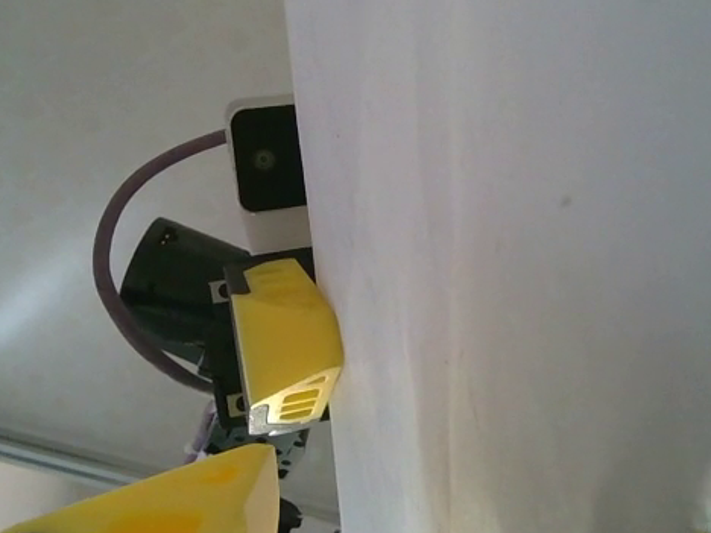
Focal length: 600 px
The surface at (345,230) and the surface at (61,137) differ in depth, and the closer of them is the surface at (345,230).
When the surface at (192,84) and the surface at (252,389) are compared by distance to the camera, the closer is the surface at (252,389).
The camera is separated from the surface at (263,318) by 6.8 inches.
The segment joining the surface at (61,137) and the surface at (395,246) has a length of 27.2 inches.
